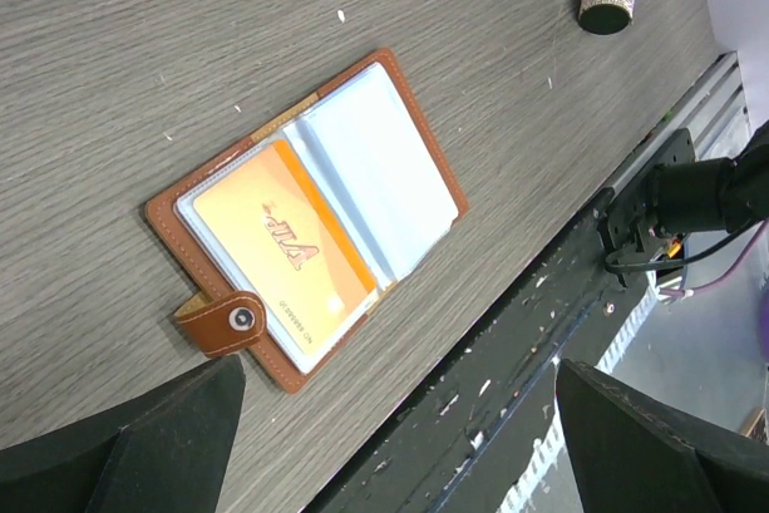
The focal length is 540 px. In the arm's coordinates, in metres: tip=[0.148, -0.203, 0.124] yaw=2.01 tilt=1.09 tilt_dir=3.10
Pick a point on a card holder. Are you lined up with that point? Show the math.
Card holder: pixel (350, 143)
Going straight down, the gripper lands at: (224, 347)
Error right in the picture ≈ 0.058 m
Error up in the picture ≈ 0.099 m
Picture right, in the arm's axes = (cos(yaw), sin(yaw)) = (cos(2.01), sin(2.01)) = (-0.425, 0.905)
Picture up, in the arm's axes = (-sin(yaw), cos(yaw)) = (-0.905, -0.425)
Move = error right * picture right + error up * picture up = 0.058 * (-0.425, 0.905) + 0.099 * (-0.905, -0.425) = (-0.114, 0.010) m
Target = tip + move = (0.148, -0.203) + (-0.114, 0.010) = (0.034, -0.193) m
Distance to move = sqrt((-0.114)^2 + 0.010^2) = 0.114 m
Lined up (within 0.02 m)? 0.114 >= 0.02, so no
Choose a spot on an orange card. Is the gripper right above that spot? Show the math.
Orange card: pixel (265, 212)
Going straight down, the gripper lands at: (224, 347)
Error right in the picture ≈ 0.012 m
Error up in the picture ≈ 0.059 m
Picture right, in the arm's axes = (cos(yaw), sin(yaw)) = (cos(2.01), sin(2.01)) = (-0.425, 0.905)
Picture up, in the arm's axes = (-sin(yaw), cos(yaw)) = (-0.905, -0.425)
Move = error right * picture right + error up * picture up = 0.012 * (-0.425, 0.905) + 0.059 * (-0.905, -0.425) = (-0.058, -0.014) m
Target = tip + move = (0.148, -0.203) + (-0.058, -0.014) = (0.090, -0.217) m
Distance to move = sqrt((-0.058)^2 + (-0.014)^2) = 0.060 m
Lined up (within 0.02 m)? 0.060 >= 0.02, so no
